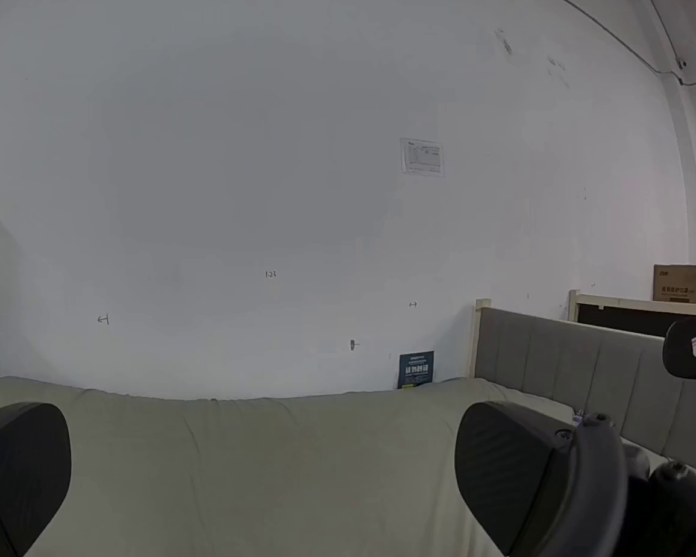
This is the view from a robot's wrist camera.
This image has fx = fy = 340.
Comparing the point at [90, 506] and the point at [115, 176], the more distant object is the point at [115, 176].
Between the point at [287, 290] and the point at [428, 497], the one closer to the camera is the point at [428, 497].
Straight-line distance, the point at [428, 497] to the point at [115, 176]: 1427 mm.
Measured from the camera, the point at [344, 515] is 620 mm away.
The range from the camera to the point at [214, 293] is 1203 mm.
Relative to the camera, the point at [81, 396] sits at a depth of 907 mm.
